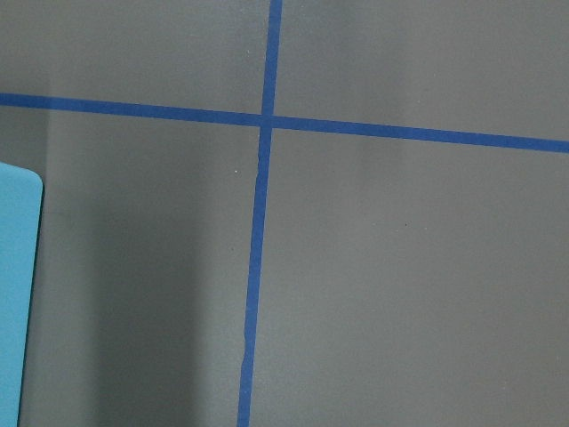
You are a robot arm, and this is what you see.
1. Quick one: depth of the spot at pixel (328, 17) in meters? Leave out the unit.
0.347
2. The spot at pixel (470, 196) — depth in meters? Leave out the unit.
0.357
3. Along the viewing direction, how far away is the spot at pixel (196, 135) in meters? Leave out the unit.
0.344
4. What's the distance to the spot at pixel (258, 224) from the camera position in meters? Leave out the unit.
0.348
5. How far into the scene is the spot at pixel (84, 245), counting from the camera in meters? Leave out the unit.
0.341
